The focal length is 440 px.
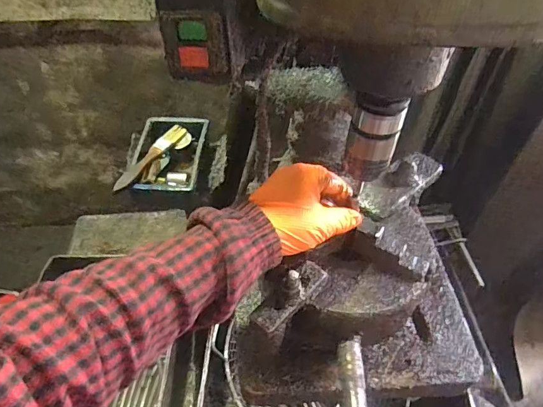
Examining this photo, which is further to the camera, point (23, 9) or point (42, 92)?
point (42, 92)

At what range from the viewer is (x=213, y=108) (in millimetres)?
1448

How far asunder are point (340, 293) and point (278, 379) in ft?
0.377

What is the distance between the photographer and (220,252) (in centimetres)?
36.8

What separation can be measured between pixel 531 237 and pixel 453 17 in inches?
50.42

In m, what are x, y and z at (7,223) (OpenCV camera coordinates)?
(-1.107, 0.086, 1.802)

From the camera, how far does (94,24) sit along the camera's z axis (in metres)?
1.215

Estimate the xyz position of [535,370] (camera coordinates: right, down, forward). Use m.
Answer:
(0.867, 0.553, 1.501)

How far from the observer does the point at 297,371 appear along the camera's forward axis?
48.1cm

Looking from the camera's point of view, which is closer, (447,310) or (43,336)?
(43,336)

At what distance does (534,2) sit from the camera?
0.760 feet

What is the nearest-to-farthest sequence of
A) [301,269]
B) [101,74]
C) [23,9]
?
1. [301,269]
2. [23,9]
3. [101,74]

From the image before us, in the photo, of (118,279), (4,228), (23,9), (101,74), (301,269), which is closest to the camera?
(118,279)

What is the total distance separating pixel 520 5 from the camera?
0.232 m

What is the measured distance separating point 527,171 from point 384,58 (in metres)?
0.946

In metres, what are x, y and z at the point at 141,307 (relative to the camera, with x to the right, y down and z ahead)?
(-0.095, 0.076, 0.316)

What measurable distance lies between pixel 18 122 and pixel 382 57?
57.12 inches

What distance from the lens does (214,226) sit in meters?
0.376

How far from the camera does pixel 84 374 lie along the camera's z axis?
0.927 feet

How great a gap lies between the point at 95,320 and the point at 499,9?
0.993ft

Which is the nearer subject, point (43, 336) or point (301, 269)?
point (43, 336)

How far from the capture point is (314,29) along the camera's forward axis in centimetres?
24.6

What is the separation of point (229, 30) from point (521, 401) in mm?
1643
